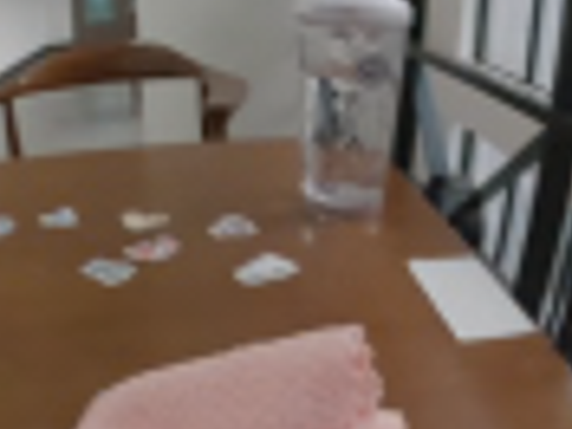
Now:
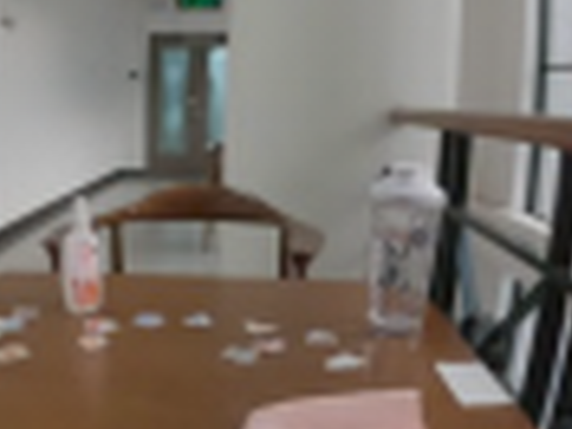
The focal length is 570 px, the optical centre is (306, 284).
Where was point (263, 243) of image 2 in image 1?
[182, 100]
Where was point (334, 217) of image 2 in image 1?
[261, 66]
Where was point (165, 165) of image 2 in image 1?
[93, 33]
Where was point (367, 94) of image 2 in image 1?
out of view
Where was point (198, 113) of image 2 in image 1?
out of view
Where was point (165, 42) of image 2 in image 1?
out of view
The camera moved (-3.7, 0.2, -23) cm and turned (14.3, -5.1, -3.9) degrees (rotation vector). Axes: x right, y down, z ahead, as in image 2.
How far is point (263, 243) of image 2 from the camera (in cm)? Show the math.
Same point in image 1: (182, 100)
Lens distortion: too large to triangulate
Estimated depth ~ 197.7 cm
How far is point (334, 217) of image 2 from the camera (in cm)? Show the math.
Same point in image 1: (261, 66)
Lens distortion: too large to triangulate
Estimated depth ~ 181.2 cm
